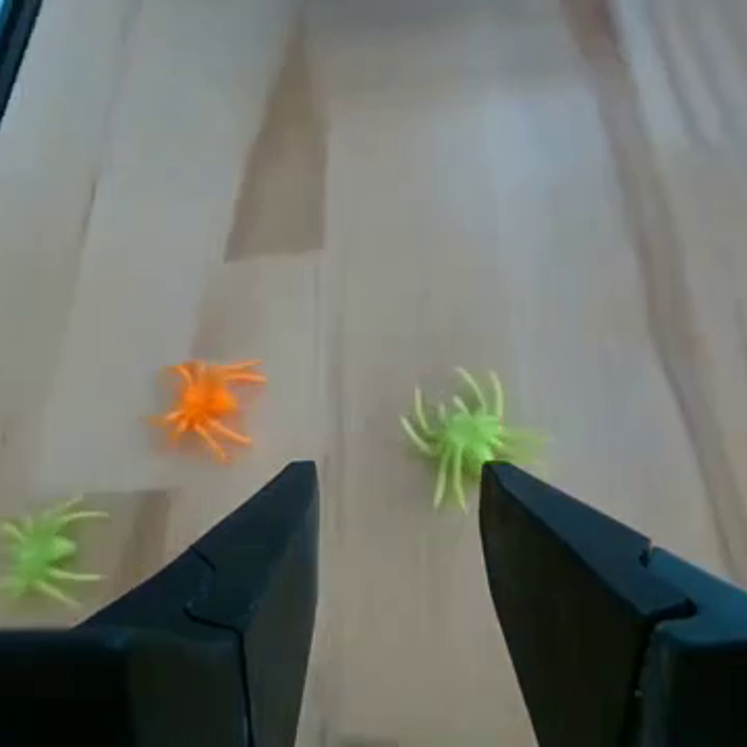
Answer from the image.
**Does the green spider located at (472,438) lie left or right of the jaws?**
right

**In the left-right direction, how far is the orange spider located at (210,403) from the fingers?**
4.7 cm left

